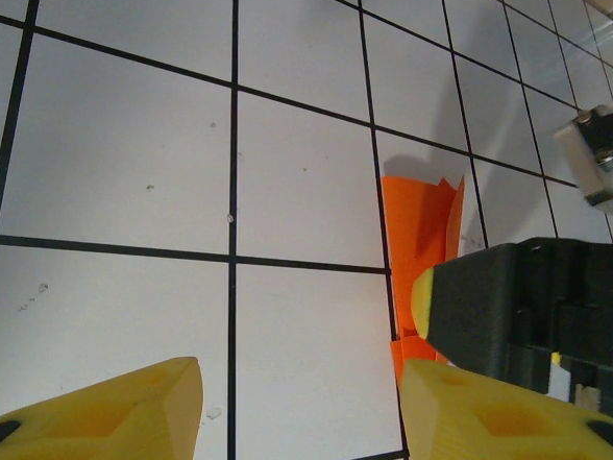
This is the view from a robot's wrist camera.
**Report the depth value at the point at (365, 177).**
265 millimeters

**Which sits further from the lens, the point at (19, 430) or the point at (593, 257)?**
the point at (593, 257)

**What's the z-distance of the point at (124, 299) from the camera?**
173 millimeters

